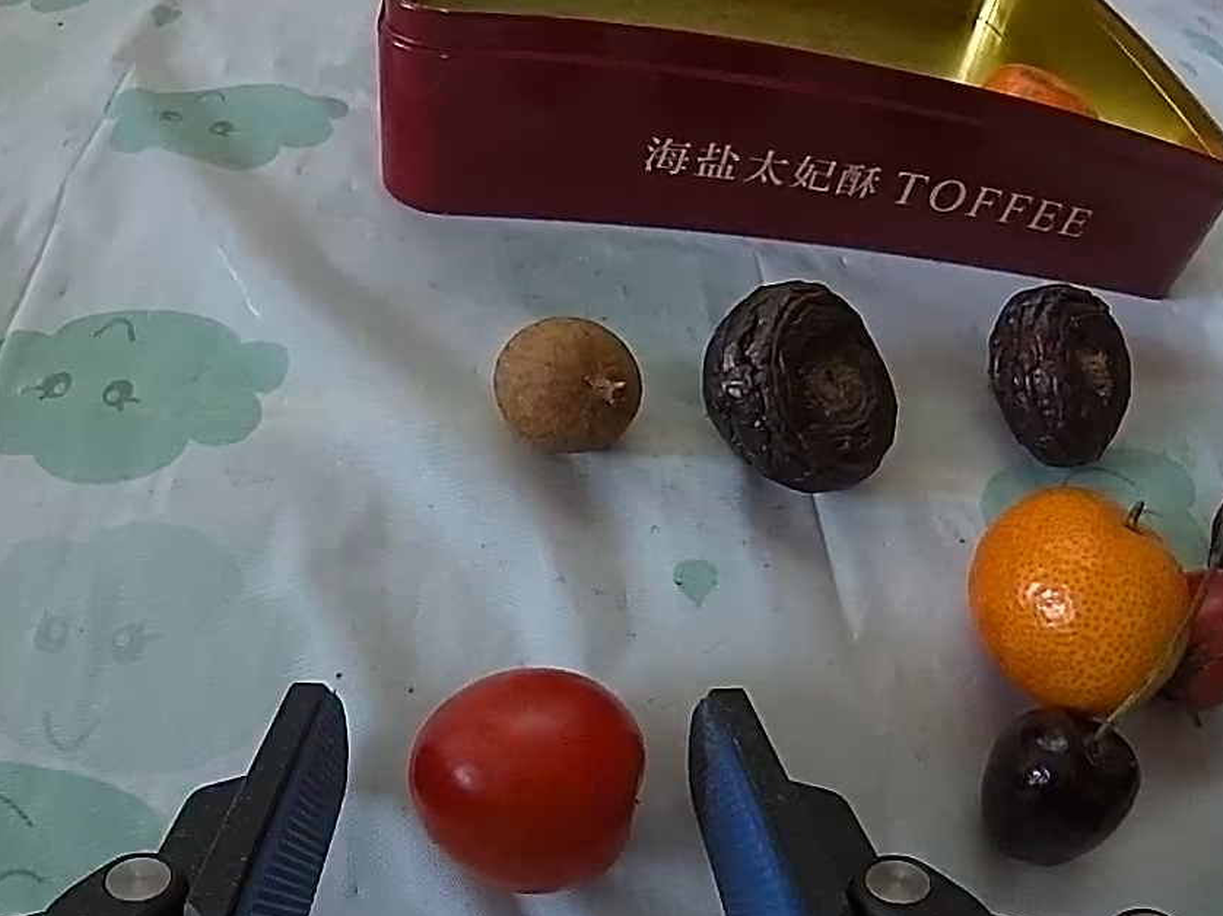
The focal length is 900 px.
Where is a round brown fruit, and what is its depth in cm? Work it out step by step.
Pixel: (569, 385)
Opposite edges: (494, 384), (641, 384)
Apparent size = 641 - 494 = 147 px
Actual size: about 2.5 cm
Depth = focal length * actual size / apparent size = 900 * 2.5 / 147 = 15.3 cm
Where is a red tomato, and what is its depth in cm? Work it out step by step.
Pixel: (526, 779)
Opposite edges: (409, 755), (638, 801)
Apparent size = sqrt((638 - 409)^2 + (801 - 755)^2) = 234 px
Actual size: about 3.0 cm
Depth = focal length * actual size / apparent size = 900 * 3.0 / 234 = 11.5 cm
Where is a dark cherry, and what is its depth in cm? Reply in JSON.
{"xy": [1058, 786], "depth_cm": 11.1}
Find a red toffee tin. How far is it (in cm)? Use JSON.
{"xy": [803, 174], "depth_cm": 19.0}
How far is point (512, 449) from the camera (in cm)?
16.3
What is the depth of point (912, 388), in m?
0.181
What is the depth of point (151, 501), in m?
0.151
